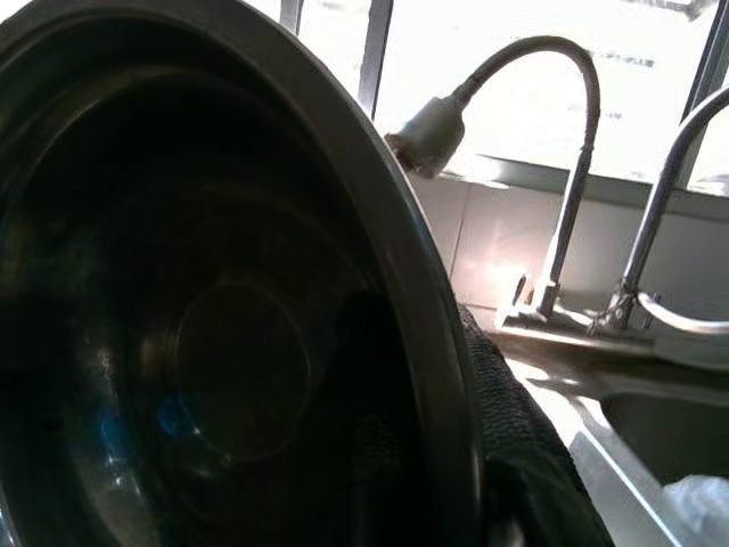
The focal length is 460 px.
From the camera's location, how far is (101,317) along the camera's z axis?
0.449ft

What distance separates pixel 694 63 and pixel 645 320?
376mm

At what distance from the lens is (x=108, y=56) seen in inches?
3.66

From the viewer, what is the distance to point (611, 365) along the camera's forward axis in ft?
1.757

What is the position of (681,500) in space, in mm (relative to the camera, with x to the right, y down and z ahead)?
(210, 154, 306)

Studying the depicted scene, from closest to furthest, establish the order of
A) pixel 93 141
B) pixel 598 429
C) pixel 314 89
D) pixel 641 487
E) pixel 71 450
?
pixel 314 89
pixel 93 141
pixel 71 450
pixel 641 487
pixel 598 429

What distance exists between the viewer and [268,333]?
125mm

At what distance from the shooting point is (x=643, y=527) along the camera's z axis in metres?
0.309

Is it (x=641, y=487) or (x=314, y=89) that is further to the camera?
(x=641, y=487)

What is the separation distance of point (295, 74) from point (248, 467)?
0.110 m

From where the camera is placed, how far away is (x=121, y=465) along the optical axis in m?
0.138

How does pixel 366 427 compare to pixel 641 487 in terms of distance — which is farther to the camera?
pixel 641 487

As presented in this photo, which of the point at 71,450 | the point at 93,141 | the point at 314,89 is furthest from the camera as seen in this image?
the point at 71,450

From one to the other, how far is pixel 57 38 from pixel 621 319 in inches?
19.79

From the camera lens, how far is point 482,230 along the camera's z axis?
1.844 ft

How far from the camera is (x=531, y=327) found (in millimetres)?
474

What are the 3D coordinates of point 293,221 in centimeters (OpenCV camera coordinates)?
(-1.7, -1.1, 11.2)

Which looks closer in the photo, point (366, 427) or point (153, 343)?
point (366, 427)

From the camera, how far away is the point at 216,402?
5.30 inches

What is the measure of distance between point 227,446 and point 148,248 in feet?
0.200

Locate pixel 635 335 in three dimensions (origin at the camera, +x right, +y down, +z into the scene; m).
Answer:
(0.274, 0.068, 0.466)

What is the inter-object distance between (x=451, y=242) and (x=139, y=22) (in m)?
0.511

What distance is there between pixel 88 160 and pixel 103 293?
40 millimetres
